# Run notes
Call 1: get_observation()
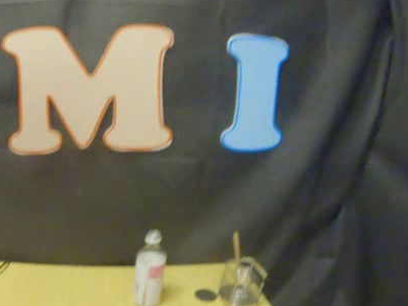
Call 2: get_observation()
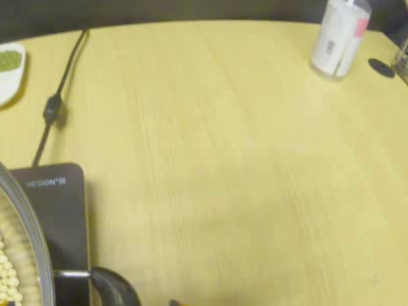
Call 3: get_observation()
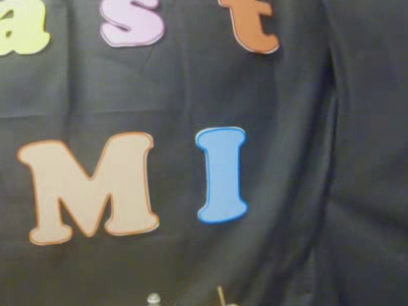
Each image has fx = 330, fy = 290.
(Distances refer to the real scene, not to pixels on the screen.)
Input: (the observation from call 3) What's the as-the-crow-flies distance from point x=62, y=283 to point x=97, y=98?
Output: 58.8 centimetres
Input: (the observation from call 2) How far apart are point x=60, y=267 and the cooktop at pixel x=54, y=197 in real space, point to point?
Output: 6.6 centimetres
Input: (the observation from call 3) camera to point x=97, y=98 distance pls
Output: 80.6 centimetres
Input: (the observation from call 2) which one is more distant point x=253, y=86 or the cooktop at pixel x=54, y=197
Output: point x=253, y=86
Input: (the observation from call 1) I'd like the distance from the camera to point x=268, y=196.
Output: 83.2 centimetres
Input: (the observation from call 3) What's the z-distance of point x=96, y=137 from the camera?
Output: 80.4 centimetres
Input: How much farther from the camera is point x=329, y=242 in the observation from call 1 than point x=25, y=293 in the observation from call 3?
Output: 21.1 centimetres
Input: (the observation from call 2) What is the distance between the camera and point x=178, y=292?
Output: 25.9 centimetres
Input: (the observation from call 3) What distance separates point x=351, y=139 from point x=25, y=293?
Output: 113.4 centimetres
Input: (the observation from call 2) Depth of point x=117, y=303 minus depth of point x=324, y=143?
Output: -21.4 centimetres
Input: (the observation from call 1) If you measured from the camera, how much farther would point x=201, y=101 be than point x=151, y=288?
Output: 10.8 centimetres
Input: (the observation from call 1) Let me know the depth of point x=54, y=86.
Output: 61.8 centimetres
